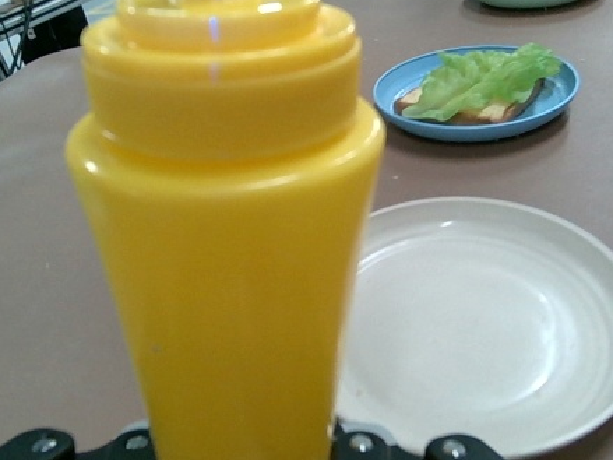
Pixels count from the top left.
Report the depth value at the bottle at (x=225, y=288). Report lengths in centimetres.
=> It's roughly 8 centimetres from the lens.
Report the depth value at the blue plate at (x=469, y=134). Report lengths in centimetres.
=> It's roughly 47 centimetres from the lens.
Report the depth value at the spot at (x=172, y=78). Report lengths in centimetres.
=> It's roughly 7 centimetres from the lens.
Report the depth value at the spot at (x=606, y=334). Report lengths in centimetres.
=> It's roughly 29 centimetres from the lens.
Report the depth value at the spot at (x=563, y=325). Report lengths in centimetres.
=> It's roughly 31 centimetres from the lens.
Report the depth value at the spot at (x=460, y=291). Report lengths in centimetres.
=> It's roughly 34 centimetres from the lens.
